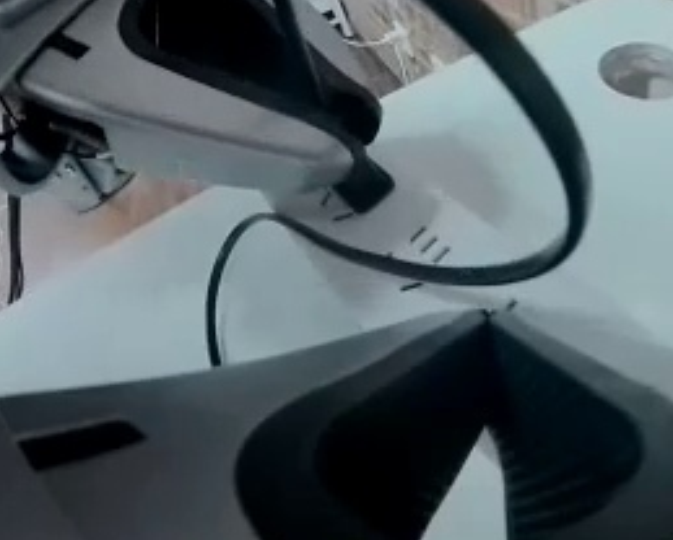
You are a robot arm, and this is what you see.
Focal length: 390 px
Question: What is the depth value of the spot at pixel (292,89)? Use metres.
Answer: 0.147 metres

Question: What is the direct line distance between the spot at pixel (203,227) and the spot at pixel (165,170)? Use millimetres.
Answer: 120 millimetres

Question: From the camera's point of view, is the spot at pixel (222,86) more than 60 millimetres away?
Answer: yes

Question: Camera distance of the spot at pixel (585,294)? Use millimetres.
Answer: 133 millimetres

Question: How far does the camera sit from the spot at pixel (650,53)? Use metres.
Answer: 0.162 metres

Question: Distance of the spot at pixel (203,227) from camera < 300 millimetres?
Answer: yes

